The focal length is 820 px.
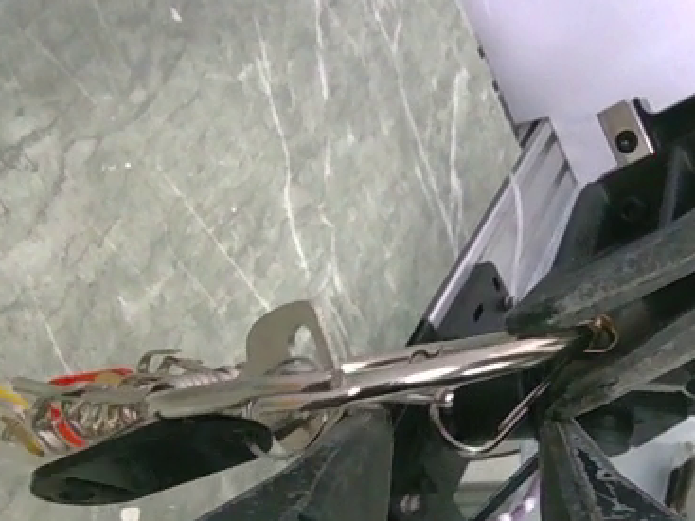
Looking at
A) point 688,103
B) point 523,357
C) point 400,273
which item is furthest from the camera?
point 400,273

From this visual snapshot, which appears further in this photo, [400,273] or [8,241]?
[400,273]

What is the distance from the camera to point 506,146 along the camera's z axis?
0.628 m

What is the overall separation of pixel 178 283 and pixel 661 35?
422 millimetres

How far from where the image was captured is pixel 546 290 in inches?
5.45

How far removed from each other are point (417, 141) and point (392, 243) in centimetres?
7.8

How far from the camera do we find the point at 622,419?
0.398 m

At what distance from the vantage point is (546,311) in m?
0.131

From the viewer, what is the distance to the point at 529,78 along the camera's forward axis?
0.665m

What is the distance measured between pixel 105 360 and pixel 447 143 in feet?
0.995

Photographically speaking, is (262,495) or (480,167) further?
(480,167)

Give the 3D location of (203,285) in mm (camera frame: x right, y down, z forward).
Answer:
(-61, 11, 376)

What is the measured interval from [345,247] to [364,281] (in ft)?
0.073

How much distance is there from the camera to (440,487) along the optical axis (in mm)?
460

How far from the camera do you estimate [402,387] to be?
133 millimetres

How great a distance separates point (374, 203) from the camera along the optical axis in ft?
1.588

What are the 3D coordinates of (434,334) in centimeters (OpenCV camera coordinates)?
(5.5, 4.6, 50.5)

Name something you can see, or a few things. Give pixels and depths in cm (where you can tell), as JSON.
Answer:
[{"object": "keyring", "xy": [445, 362]}, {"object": "keys", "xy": [142, 436], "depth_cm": 14.9}]
